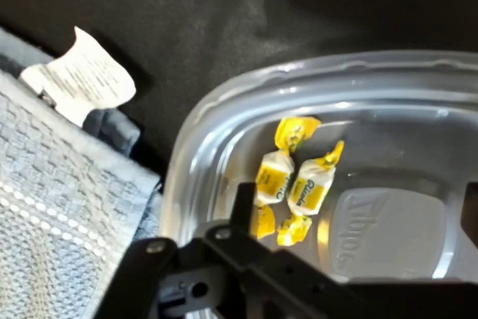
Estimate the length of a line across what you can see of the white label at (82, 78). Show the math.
True size ≈ 3.1 cm
Edges: (54, 107), (108, 53)
Size in the image = √((108 − 54)² + (107 − 53)²) = 76 px
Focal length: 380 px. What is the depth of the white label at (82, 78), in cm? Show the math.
Depth = focal length × true size ÷ size in the image = 380 × 3.1 ÷ 76 = 15.5 cm
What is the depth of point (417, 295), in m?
0.092
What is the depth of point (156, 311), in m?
0.087
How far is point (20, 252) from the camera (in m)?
0.196
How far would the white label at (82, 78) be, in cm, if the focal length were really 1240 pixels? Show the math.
Depth = focal length × true size ÷ size in the image = 1240 × 3.1 ÷ 76 = 50.6 cm
